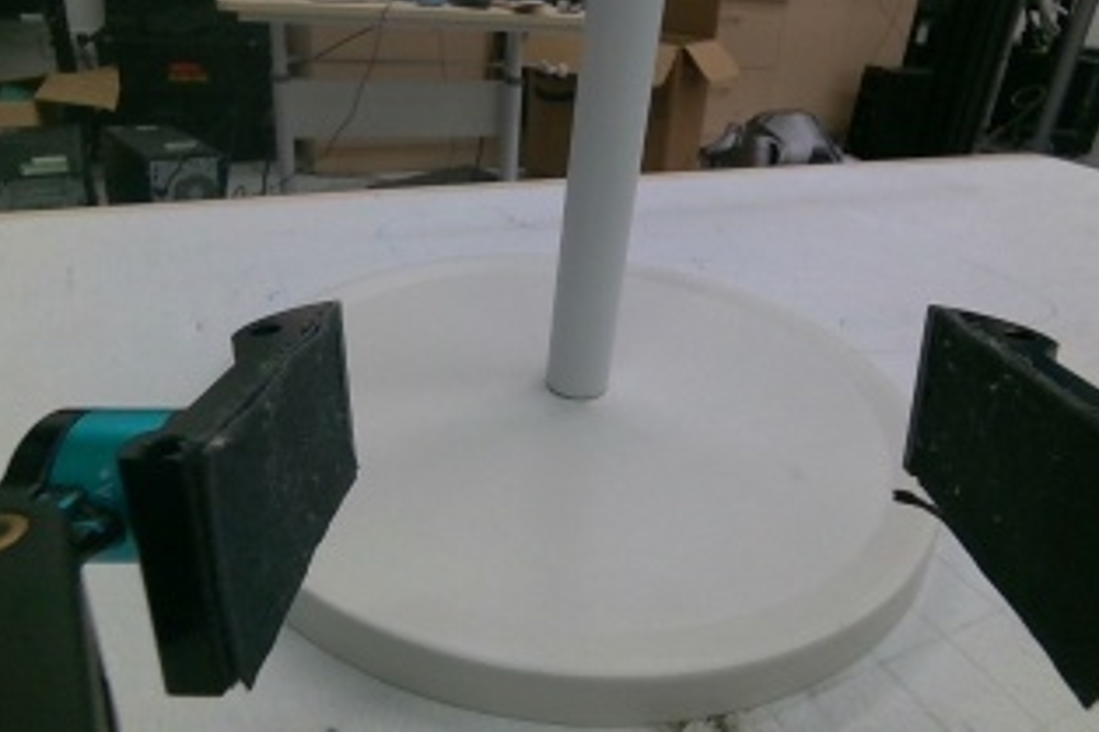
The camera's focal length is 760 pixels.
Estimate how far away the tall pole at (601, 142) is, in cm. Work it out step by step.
Actual size ≈ 1.7 cm
Edges: (575, 140), (641, 147)
Apparent size = √((641 − 575)² + (147 − 140)²) = 66 px
Distance = focal length × actual size / apparent size = 760 × 1.7 / 66 = 19.6 cm
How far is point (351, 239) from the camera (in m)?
0.360
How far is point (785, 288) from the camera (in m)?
0.347
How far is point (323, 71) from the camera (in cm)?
231.3
